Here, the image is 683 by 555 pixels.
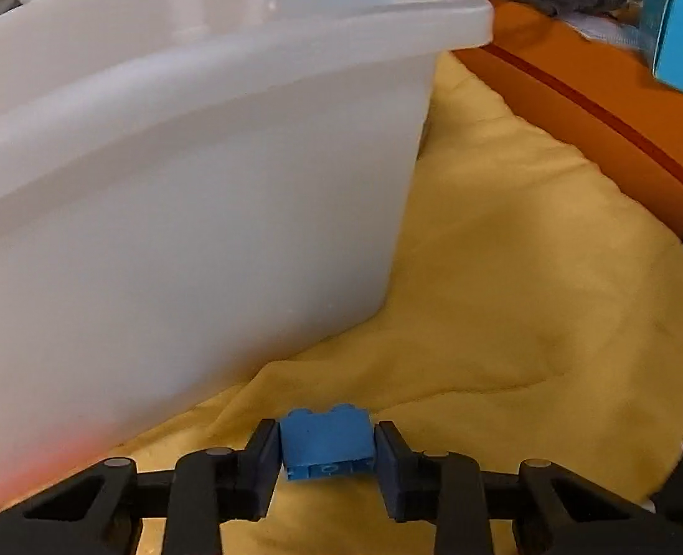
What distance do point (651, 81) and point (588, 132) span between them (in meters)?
0.07

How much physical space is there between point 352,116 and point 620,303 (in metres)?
0.17

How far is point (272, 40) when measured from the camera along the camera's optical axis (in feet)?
0.26

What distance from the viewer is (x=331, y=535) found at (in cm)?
13.3

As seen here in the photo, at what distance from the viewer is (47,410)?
0.12 metres

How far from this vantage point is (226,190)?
0.358ft

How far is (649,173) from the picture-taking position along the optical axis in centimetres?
24.9

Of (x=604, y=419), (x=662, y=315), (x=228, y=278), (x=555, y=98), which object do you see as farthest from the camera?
(x=555, y=98)

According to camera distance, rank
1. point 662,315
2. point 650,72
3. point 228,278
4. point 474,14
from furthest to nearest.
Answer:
point 650,72 > point 662,315 > point 228,278 > point 474,14

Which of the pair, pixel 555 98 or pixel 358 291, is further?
pixel 555 98

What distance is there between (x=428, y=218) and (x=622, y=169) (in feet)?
0.51

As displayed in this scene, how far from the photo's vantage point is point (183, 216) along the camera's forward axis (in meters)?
0.11

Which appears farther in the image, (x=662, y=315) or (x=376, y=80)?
(x=662, y=315)

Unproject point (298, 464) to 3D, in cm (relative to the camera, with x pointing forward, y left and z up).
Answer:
(13.1, 1.3, -5.6)

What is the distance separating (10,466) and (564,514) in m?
0.17

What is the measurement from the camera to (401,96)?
0.12 meters

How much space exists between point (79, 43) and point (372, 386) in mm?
208

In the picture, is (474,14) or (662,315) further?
(662,315)

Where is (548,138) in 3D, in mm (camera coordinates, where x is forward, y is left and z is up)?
(292, -144, 100)

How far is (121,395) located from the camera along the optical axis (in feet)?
0.44

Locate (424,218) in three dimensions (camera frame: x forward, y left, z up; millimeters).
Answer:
(239, -43, 31)

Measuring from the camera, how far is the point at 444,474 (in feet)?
0.29
